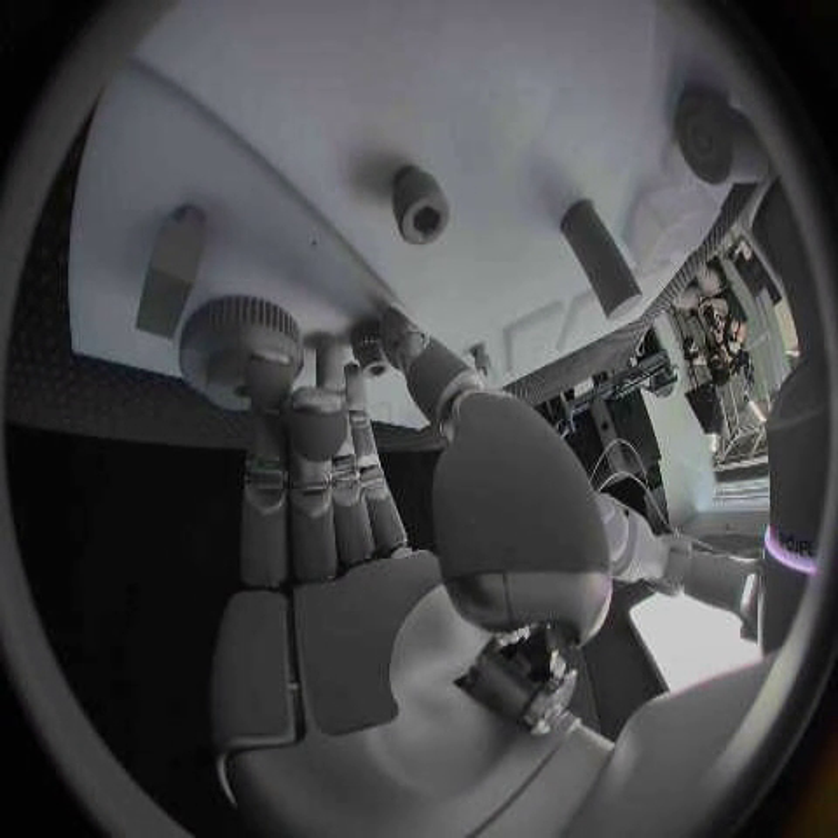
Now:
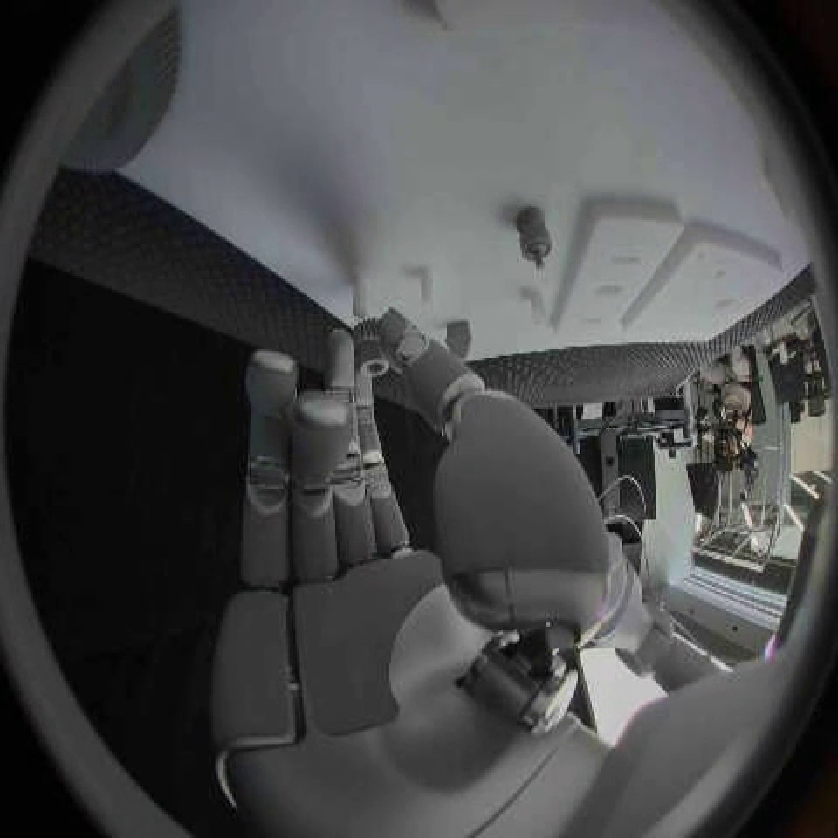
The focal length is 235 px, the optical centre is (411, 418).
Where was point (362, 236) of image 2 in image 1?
[389, 385]
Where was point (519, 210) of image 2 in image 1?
[470, 347]
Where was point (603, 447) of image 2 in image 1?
[596, 416]
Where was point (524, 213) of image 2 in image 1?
[473, 347]
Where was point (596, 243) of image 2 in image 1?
[516, 342]
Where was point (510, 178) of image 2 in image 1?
[463, 340]
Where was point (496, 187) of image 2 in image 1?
[456, 346]
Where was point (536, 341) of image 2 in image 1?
[503, 381]
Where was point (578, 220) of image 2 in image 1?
[504, 334]
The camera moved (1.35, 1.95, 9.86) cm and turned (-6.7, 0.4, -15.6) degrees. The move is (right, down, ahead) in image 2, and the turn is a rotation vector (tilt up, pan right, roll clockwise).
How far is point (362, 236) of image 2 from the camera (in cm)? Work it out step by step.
Same point in image 1: (389, 385)
Lens distortion: too large to triangulate
Estimated depth ≈ 9.9 cm
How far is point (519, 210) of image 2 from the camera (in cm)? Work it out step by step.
Same point in image 1: (470, 347)
Lens distortion: too large to triangulate
Estimated depth ≈ 8.1 cm
